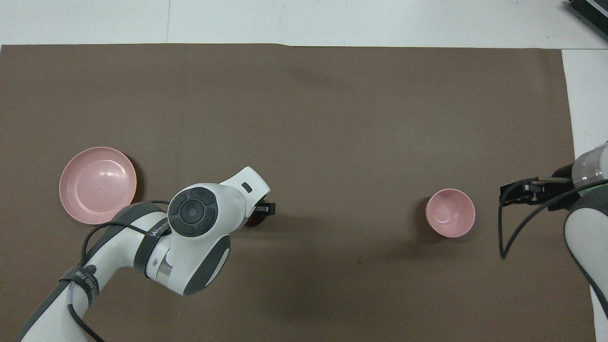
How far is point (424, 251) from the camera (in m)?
0.857
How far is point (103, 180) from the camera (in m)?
0.858
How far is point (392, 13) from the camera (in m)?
0.954
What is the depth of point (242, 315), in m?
0.824
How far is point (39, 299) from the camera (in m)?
0.819
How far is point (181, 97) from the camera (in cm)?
89.9
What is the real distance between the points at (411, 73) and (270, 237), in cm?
60.2
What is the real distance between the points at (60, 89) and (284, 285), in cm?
82.1
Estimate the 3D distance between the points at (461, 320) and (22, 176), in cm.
121.2
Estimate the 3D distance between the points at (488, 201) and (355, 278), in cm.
41.5
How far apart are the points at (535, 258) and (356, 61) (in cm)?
71.1
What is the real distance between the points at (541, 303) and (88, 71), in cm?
137.6
